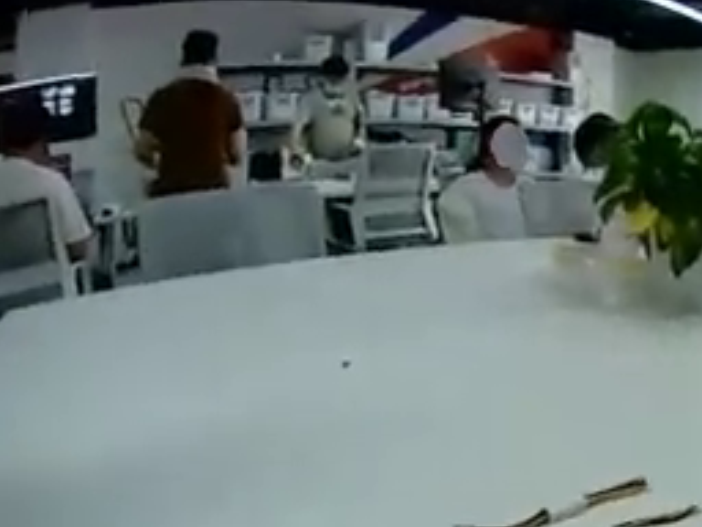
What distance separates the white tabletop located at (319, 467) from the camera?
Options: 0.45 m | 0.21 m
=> 0.45 m
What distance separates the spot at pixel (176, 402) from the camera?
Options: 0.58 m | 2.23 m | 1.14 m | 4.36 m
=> 0.58 m
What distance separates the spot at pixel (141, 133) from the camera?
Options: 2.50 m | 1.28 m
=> 2.50 m
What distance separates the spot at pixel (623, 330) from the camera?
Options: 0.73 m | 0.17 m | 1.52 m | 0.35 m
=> 0.73 m
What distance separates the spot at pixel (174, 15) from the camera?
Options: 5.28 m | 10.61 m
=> 5.28 m
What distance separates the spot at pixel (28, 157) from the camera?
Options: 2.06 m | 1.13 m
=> 2.06 m
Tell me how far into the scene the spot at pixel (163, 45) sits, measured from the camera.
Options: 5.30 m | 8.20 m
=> 5.30 m
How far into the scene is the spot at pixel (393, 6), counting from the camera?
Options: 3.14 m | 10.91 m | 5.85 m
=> 5.85 m
